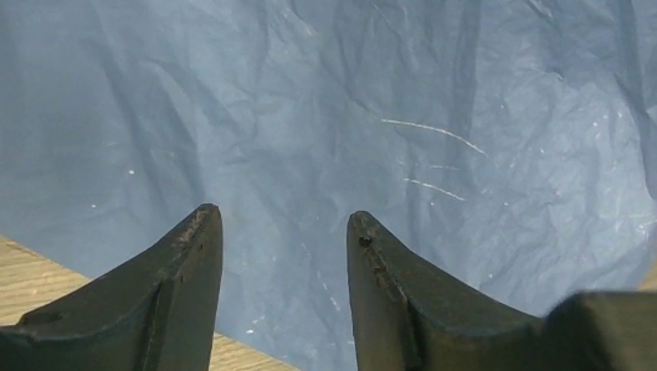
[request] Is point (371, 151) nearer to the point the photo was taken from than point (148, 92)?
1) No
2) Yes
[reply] 1) No
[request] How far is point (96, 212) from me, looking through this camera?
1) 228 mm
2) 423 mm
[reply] 1) 228 mm
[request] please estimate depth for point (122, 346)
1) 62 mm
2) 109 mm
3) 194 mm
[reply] 1) 62 mm
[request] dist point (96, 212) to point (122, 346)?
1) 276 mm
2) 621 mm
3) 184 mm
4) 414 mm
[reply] 3) 184 mm
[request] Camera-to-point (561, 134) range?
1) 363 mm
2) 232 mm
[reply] 1) 363 mm
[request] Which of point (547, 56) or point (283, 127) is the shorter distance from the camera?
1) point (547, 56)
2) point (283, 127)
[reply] 2) point (283, 127)
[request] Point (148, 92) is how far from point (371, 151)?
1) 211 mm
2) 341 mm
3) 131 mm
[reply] 3) 131 mm
